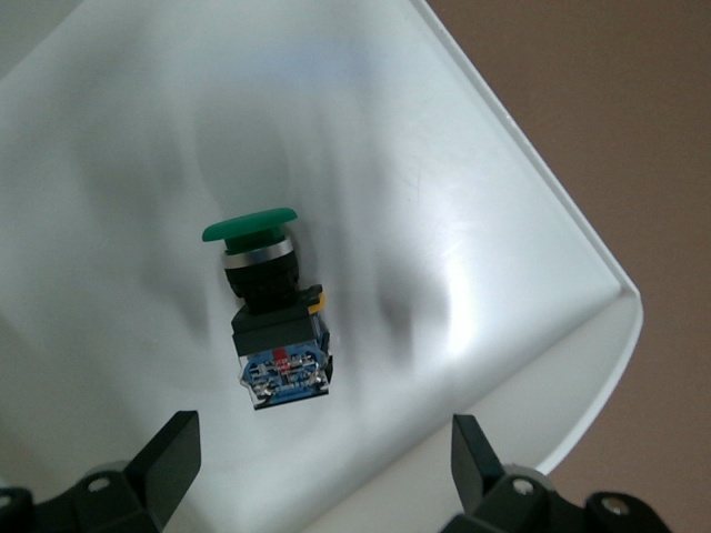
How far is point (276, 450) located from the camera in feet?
0.701

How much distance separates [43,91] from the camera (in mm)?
186

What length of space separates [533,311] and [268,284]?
4.84 inches

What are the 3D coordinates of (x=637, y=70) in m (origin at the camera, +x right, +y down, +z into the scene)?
(0.154, -0.109, 0.235)

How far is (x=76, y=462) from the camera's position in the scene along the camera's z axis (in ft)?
0.706

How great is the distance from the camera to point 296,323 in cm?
17.0

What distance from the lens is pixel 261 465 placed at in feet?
0.706

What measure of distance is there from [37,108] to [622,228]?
308 millimetres

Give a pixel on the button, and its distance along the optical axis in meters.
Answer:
(270, 322), 0.171 meters

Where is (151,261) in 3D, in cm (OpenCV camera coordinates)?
(-9.6, -0.3, 19.8)

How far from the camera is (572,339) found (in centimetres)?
19.7

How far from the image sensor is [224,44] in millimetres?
183

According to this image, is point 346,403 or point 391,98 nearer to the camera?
point 391,98

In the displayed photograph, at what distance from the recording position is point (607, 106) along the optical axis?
23.9cm

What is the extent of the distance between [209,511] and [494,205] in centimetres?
20.7

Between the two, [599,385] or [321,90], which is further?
[321,90]

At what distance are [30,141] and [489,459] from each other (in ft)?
0.737
